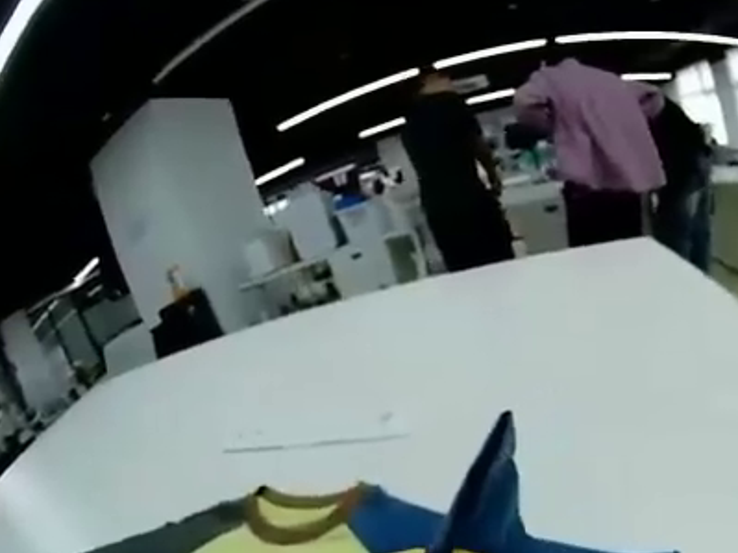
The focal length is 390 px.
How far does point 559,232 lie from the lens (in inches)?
78.53

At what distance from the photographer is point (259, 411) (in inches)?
22.48

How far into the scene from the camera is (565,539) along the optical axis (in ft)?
0.62

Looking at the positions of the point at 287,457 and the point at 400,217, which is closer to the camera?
the point at 287,457

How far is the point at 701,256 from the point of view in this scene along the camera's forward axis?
5.162ft

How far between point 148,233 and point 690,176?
360.3cm

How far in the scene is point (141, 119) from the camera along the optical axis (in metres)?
2.68

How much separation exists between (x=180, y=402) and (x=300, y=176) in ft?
19.40

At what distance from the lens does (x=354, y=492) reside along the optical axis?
30.8 centimetres

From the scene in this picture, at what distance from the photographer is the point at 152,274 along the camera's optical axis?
2.92m

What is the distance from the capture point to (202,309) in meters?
2.72

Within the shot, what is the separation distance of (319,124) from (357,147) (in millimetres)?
753

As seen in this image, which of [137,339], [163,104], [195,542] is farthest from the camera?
[163,104]

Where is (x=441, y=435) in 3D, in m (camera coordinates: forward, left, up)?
(0.358, -0.070, -0.156)

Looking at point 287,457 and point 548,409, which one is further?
point 287,457

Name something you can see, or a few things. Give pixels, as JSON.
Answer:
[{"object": "blue sleeve", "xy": [485, 487]}]

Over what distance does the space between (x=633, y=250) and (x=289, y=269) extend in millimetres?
2171

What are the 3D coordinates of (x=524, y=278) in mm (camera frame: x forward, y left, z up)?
(740, -305, 4)
